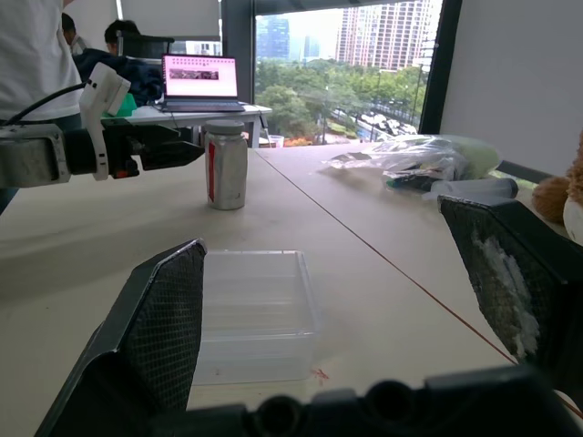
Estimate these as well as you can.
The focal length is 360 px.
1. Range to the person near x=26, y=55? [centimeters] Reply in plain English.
It's 92.1cm away.
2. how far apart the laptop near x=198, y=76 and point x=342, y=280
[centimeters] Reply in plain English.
I'd say 135.4cm.
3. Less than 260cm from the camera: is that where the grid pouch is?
I can't tell, because I don't see any grid pouch.
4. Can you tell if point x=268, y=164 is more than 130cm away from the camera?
No.
